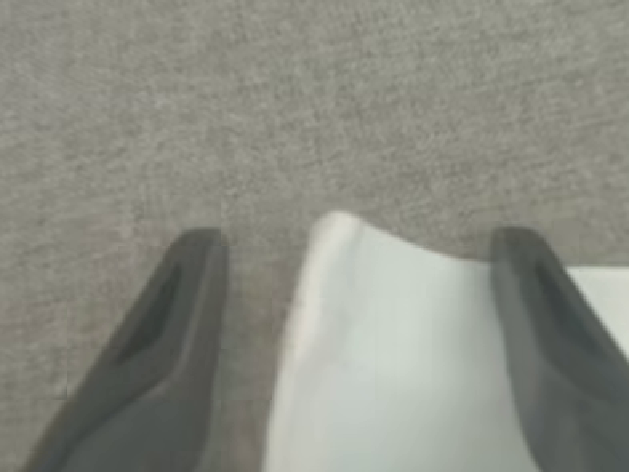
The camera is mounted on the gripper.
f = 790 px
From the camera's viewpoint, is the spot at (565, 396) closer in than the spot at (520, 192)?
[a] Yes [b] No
[a]
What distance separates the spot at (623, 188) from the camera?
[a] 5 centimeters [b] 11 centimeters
[b]
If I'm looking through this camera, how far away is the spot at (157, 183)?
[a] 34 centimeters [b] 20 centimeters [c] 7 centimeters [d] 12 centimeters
[d]
